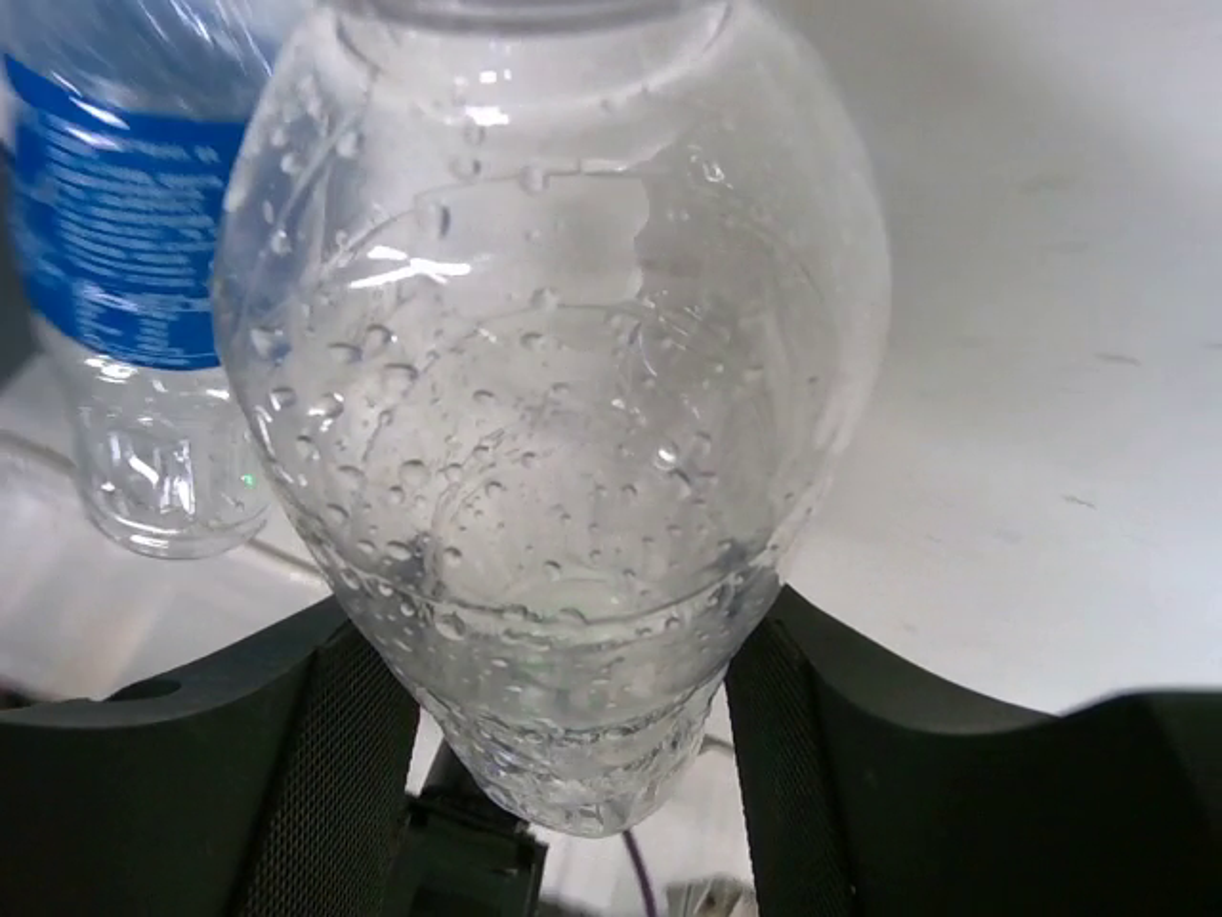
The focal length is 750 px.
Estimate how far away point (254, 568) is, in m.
0.398
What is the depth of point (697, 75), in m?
0.151
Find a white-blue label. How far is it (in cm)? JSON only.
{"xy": [117, 190], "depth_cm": 14.4}
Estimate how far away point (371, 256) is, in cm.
14.1
